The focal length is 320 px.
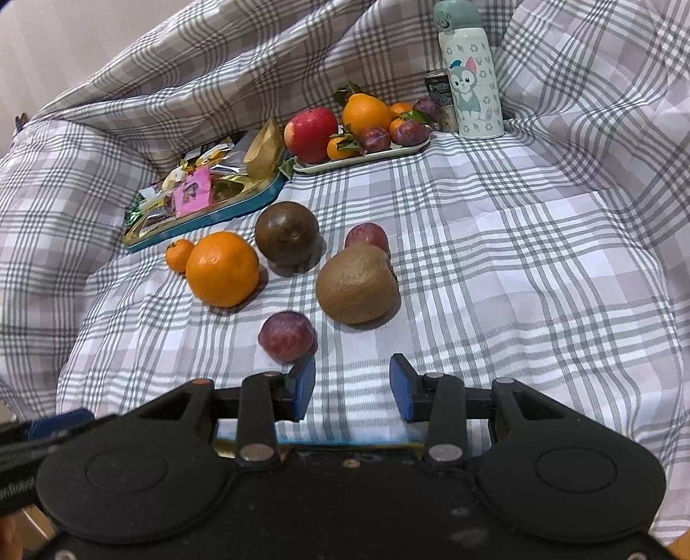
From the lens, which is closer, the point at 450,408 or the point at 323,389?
the point at 450,408

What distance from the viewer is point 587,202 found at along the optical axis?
239mm

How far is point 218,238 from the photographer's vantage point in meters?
0.269

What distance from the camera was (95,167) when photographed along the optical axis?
42.5 centimetres

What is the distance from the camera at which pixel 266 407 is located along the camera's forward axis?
7.6cm

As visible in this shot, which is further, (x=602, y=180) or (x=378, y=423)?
(x=602, y=180)

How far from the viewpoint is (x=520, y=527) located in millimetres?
34

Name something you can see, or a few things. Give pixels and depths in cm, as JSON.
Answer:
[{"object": "rumpled grey plaid sheet", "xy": [539, 267], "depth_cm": 22.4}, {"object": "kiwi", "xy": [356, 283], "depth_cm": 21.3}, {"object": "loose plum", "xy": [286, 335], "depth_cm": 21.9}, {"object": "mandarin", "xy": [178, 255], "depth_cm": 34.7}, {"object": "passion fruit", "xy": [286, 233], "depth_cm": 26.6}]

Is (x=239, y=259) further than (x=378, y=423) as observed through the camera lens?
Yes

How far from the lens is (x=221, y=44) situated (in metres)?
0.387

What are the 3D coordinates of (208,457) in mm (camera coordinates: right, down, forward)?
(-28, 34, 51)

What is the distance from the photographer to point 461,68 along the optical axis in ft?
1.034

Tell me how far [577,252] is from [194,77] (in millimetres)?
587

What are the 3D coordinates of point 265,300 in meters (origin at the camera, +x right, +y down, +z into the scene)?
(-0.080, 0.015, 0.285)

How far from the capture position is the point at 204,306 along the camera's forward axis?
0.300 meters

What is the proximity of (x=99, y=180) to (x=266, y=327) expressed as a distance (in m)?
0.502

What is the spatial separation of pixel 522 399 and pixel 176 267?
38.3 centimetres

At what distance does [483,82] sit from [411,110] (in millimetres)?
107
